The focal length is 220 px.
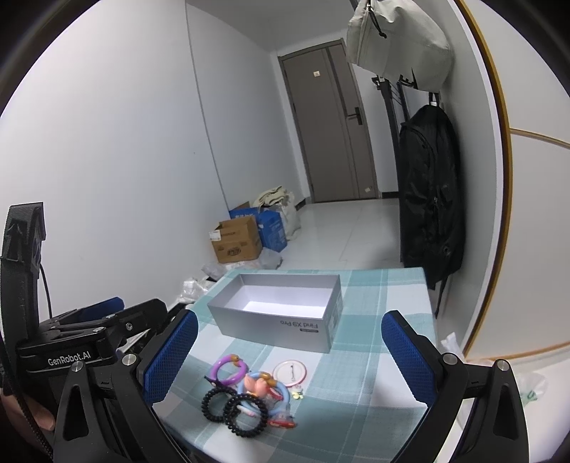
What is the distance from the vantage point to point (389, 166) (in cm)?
214.9

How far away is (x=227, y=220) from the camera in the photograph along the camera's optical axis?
1496mm

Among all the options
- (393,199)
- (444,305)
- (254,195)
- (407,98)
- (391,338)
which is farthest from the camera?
(393,199)

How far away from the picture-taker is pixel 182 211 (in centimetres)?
114.0

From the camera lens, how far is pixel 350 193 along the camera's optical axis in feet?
8.174

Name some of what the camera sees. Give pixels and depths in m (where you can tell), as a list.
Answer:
- purple ring bracelet (230, 369)
- round white-pink badge (290, 372): 0.237 m
- pink pig charm (262, 388): 0.204 m
- open grey box (281, 310)

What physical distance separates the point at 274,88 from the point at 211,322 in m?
2.604

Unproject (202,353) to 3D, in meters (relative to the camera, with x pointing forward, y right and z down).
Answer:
(0.292, -0.137, 0.163)

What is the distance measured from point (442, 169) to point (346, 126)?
215.5cm

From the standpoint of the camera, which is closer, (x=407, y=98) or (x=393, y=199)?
(x=407, y=98)

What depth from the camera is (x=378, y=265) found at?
1161 millimetres

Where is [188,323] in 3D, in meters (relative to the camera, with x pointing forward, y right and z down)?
(0.090, -0.047, 0.035)

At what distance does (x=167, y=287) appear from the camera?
3.437 ft

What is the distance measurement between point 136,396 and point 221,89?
1.898 metres

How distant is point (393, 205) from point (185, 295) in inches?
79.59

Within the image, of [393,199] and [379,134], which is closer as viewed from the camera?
[379,134]

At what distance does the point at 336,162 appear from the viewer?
93.98 inches

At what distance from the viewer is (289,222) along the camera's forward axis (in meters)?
1.738
